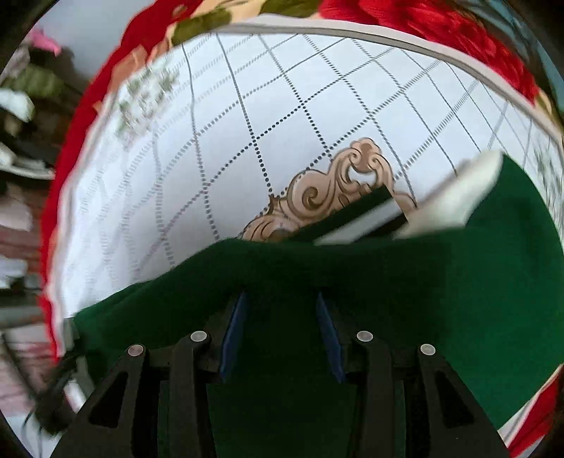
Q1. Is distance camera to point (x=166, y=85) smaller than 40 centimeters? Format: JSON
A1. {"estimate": true}

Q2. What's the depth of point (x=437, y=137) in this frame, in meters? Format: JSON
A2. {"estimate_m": 0.113}

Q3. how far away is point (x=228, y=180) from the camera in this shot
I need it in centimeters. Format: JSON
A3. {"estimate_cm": 14.1}

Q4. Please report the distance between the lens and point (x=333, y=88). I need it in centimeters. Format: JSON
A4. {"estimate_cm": 13.1}

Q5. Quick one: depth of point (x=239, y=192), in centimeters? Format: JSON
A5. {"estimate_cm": 13.9}

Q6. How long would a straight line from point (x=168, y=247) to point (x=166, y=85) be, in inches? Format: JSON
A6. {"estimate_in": 7.0}

